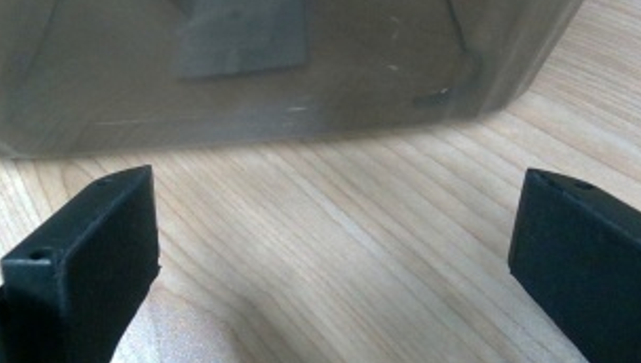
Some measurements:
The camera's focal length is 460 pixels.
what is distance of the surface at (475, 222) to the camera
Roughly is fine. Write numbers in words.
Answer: Thirteen centimetres.
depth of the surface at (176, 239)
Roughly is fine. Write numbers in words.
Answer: Thirteen centimetres.
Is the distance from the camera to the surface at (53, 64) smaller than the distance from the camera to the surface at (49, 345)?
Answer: Nope.
